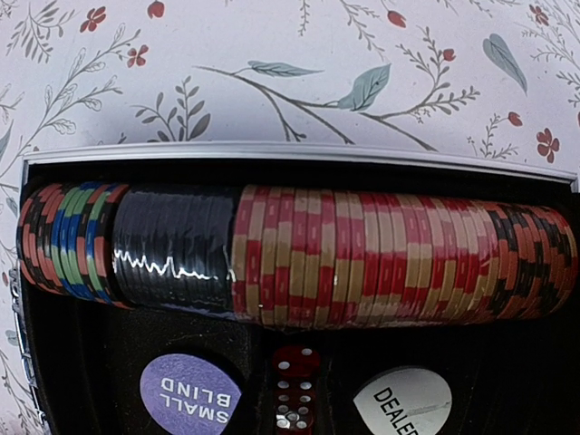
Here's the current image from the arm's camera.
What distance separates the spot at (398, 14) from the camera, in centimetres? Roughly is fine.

11 centimetres

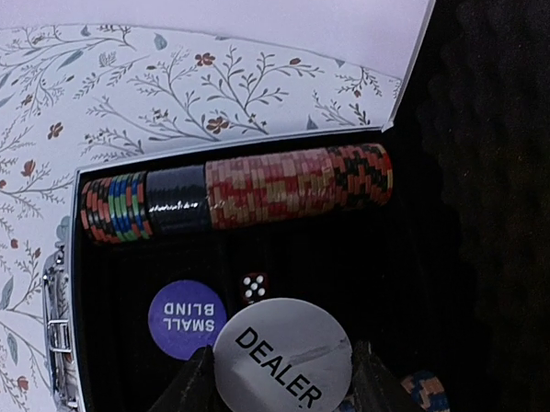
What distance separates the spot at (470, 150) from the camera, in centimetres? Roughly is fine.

13 centimetres

